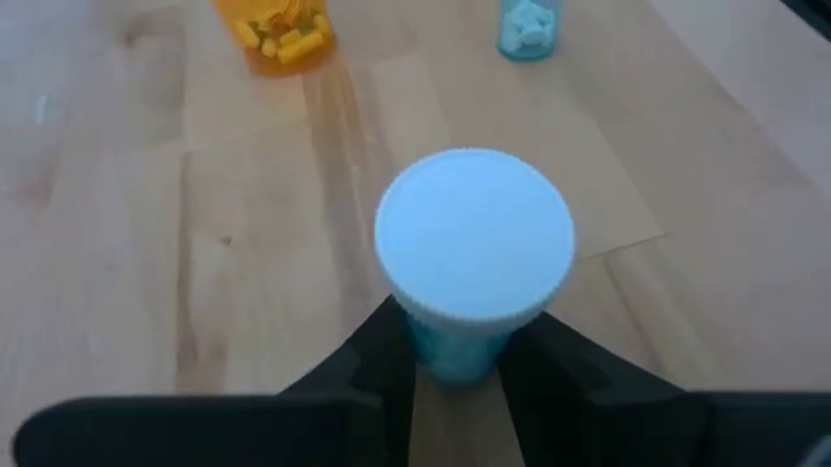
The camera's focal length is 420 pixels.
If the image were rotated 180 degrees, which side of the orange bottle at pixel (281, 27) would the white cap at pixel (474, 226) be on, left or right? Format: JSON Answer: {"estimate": "left"}
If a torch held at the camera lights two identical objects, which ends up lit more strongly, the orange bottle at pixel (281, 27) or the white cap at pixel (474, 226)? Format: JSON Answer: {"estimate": "the white cap"}
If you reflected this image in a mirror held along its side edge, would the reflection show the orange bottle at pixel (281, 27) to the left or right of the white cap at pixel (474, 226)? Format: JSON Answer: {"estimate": "right"}
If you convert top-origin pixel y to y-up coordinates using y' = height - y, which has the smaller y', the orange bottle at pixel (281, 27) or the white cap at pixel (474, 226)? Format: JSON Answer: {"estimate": "the white cap"}
